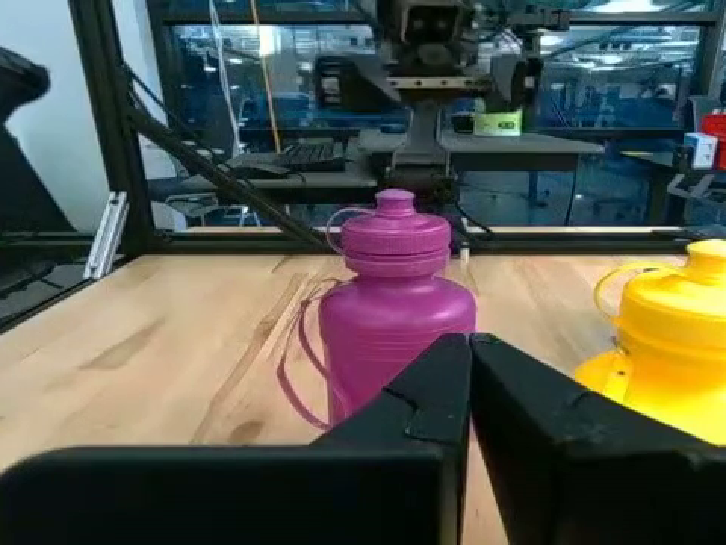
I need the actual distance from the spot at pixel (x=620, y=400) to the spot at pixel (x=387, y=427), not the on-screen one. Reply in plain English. It's about 15.5 cm.
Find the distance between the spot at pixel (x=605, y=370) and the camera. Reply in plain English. Its depth is about 19.4 cm.
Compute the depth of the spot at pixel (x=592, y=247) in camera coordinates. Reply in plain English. Roughly 77.3 cm.
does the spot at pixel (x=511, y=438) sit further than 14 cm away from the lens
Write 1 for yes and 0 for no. 0
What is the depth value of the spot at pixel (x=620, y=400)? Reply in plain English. Close to 18.1 cm.
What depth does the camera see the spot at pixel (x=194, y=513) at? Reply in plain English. It's roughly 3.8 cm from the lens.
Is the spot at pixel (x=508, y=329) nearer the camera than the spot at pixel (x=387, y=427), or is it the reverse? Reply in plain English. It's the spot at pixel (x=387, y=427).
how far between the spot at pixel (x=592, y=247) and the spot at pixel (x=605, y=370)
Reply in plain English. Approximately 64.5 cm.
